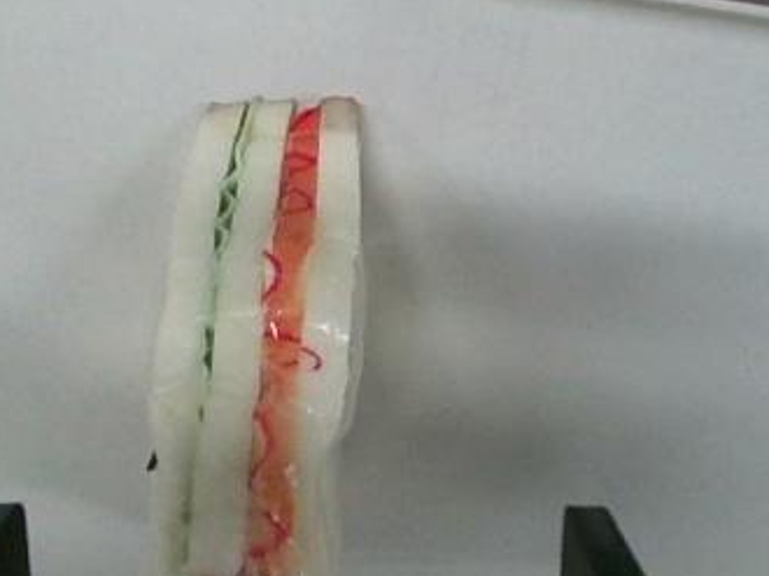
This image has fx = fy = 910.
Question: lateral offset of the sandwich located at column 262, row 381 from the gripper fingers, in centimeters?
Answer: Should be 1.3 centimeters left.

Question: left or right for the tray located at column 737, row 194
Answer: Right.

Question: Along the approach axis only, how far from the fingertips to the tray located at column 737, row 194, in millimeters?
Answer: Roughly 126 millimeters.

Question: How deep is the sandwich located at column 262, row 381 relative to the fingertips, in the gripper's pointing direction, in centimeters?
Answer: Roughly 5.5 centimeters.

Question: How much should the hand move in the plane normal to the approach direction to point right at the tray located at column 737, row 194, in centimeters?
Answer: It's 12.8 centimeters right and 4.3 centimeters up in the gripper's frame.

